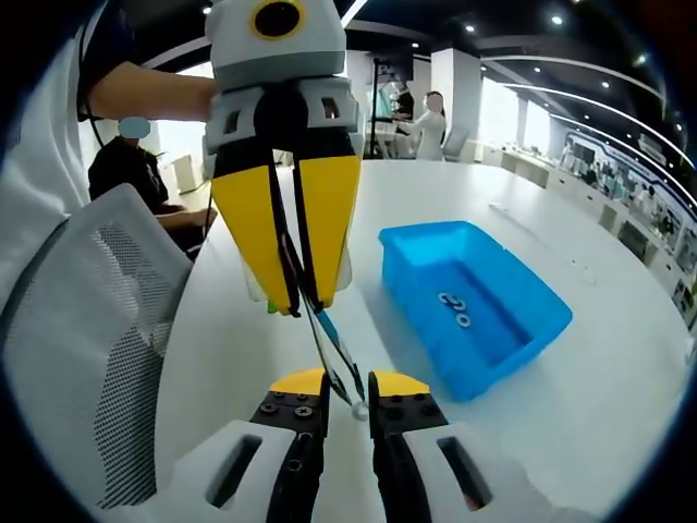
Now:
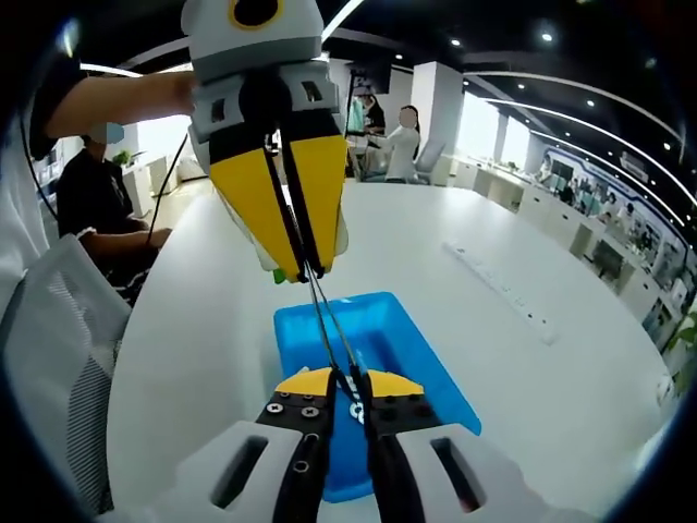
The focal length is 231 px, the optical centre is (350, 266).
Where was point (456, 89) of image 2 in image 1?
[475, 75]
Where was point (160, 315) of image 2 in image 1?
[232, 262]
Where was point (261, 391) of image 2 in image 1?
[365, 313]
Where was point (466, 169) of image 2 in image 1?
[491, 153]
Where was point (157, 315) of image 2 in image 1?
[228, 262]
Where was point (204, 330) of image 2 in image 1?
hidden
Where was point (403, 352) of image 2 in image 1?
[488, 272]
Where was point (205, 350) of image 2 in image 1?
hidden
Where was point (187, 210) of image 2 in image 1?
hidden
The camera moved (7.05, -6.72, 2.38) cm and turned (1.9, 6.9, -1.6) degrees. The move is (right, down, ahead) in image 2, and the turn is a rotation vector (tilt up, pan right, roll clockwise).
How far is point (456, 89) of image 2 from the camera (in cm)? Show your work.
Match in image 1: (475, 75)
Lens distortion: too large to triangulate
Estimated depth ≈ 288.4 cm
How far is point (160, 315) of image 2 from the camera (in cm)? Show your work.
Match in image 1: (232, 262)
Lens distortion: too large to triangulate
Estimated depth ≈ 22.5 cm
